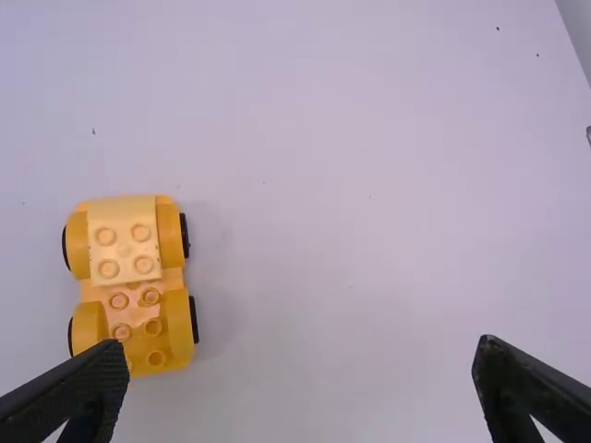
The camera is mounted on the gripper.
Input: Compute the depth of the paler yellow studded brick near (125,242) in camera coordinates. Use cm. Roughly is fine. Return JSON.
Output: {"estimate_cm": 18}
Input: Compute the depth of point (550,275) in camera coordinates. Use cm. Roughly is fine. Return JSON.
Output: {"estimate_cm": 29}
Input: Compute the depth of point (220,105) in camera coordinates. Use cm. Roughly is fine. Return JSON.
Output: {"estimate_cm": 24}
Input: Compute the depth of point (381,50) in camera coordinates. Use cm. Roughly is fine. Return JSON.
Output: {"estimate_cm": 29}
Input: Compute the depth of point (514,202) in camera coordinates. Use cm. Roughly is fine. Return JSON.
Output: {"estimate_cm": 30}
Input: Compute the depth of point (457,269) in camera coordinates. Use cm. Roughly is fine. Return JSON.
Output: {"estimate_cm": 27}
